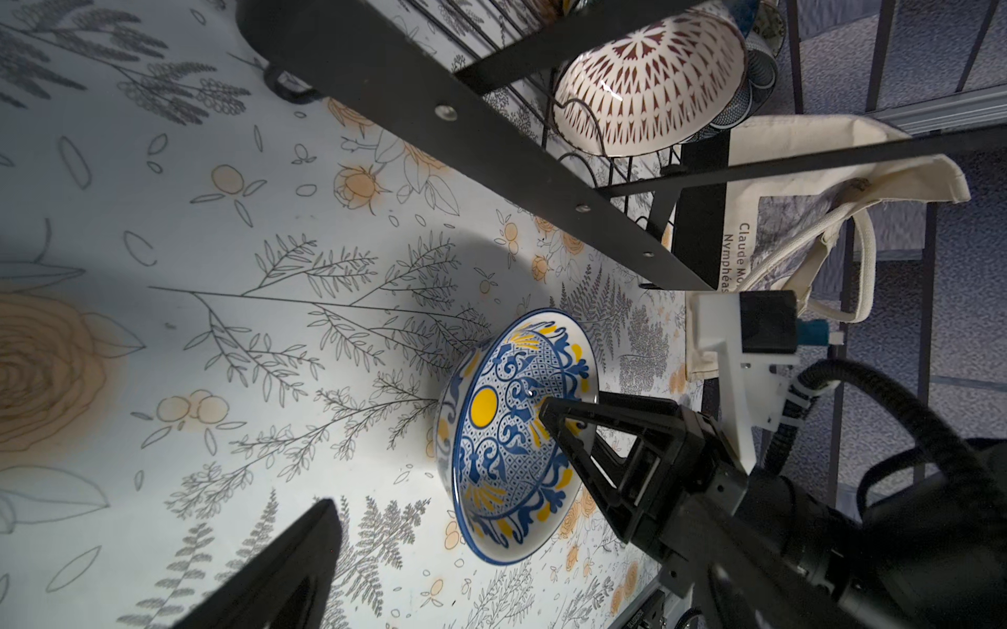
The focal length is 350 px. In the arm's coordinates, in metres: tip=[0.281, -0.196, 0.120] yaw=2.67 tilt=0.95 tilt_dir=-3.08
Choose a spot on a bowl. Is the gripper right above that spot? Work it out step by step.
Bowl: at (516, 436)
Where the gripper would land: (339, 426)
Gap right in the image ≈ 0.104 m
Gap up in the image ≈ -0.030 m
Image right, in the arm's axes = (cos(yaw), sin(yaw)) = (cos(2.67), sin(2.67)) = (-0.891, 0.454)
Image up, in the arm's axes = (-sin(yaw), cos(yaw)) = (-0.454, -0.891)
Move = gap right * image right + gap up * image up = 0.104 * (-0.891, 0.454) + (-0.030) * (-0.454, -0.891) = (-0.079, 0.074) m
New position = tip + move = (0.281, -0.196) + (-0.079, 0.074) = (0.202, -0.122) m
Distance to move = sqrt((-0.079)^2 + 0.074^2) = 0.108 m
Lined up (within 0.02 m)? 0.108 >= 0.02, so no
